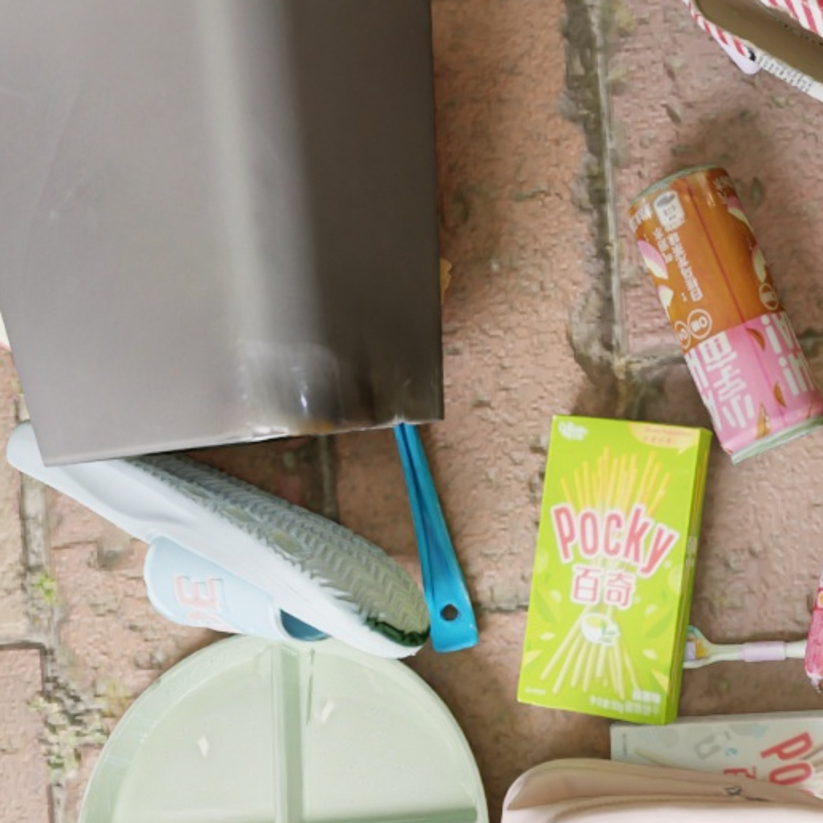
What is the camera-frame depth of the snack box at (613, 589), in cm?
77.4
